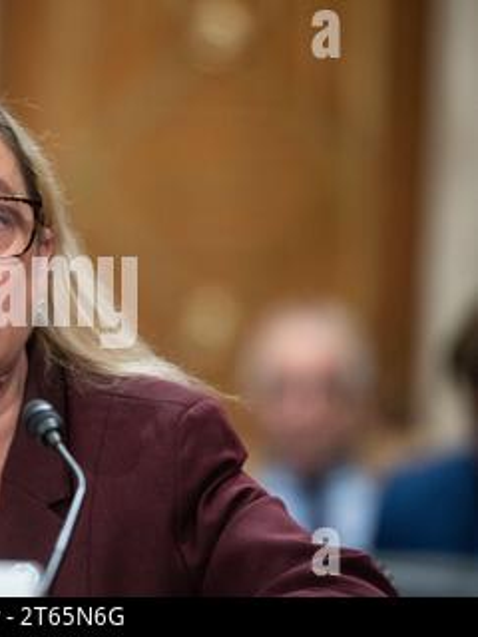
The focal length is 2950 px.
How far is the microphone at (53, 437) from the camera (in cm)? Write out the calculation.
Edges: (32, 399), (49, 592)
Actual size across the view ~ 25.7 cm
Size in the image = sqrt((49 - 32)**2 + (592 - 399)**2) = 194 px
Depth = focal length * actual size / size in the image = 2950 * 25.7 / 194 = 390.8 cm
